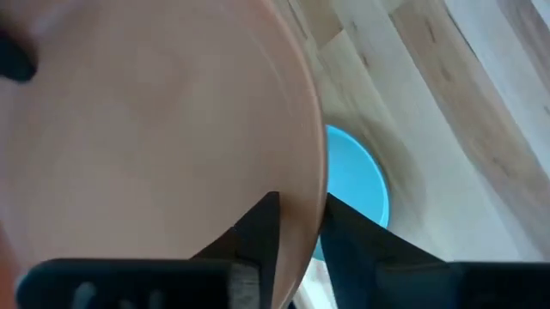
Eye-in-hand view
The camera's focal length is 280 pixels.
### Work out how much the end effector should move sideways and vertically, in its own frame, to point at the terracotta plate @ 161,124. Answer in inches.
left by 2.7, up by 0.9

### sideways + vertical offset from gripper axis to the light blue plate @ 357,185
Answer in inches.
right by 3.4, down by 3.6

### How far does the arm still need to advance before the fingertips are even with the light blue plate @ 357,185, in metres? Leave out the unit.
0.206

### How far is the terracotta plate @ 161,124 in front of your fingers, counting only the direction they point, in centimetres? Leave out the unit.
4.2

